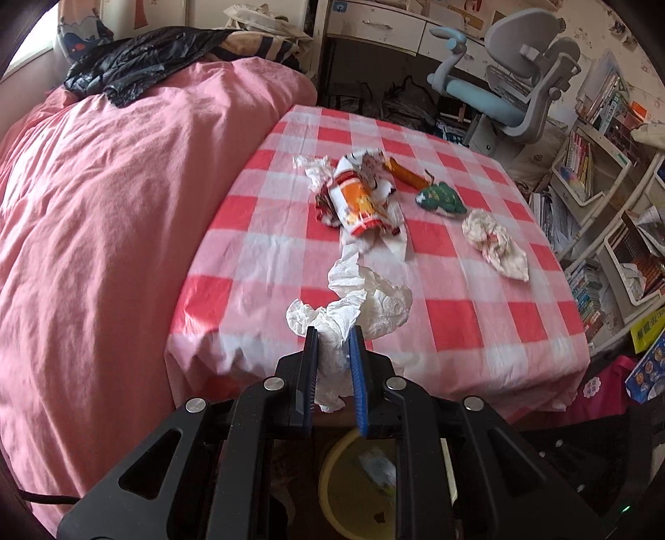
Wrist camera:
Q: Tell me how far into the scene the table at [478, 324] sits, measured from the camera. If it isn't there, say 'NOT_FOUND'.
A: About 21.2 centimetres.
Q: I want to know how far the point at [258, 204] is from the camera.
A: About 25.7 centimetres.
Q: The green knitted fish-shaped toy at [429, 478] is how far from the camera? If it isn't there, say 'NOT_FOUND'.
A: NOT_FOUND
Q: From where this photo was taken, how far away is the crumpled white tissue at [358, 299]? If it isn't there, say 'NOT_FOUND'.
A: About 12.8 centimetres.
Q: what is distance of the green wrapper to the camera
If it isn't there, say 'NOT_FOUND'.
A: About 29.0 centimetres.
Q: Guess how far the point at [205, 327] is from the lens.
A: About 16.6 centimetres.
